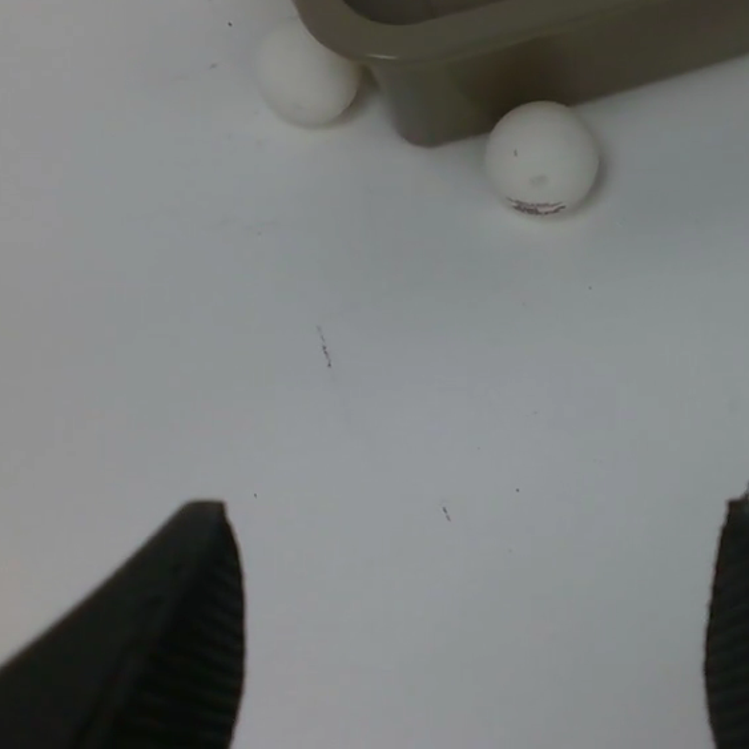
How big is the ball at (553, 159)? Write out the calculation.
Physical span ≈ 4.0 cm
Edges: (484, 159), (599, 159)
Span in pixels = 599 - 484 = 115 px
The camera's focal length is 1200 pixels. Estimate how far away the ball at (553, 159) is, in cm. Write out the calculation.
Distance from the camera = focal length × physical span / span in pixels = 1200 × 4.0 / 115 = 41.7 cm
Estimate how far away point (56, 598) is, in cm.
36.5
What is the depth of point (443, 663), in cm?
35.6
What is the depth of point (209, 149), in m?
0.46
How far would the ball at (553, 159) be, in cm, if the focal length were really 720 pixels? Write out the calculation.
Distance from the camera = focal length × physical span / span in pixels = 720 × 4.0 / 115 = 25.0 cm
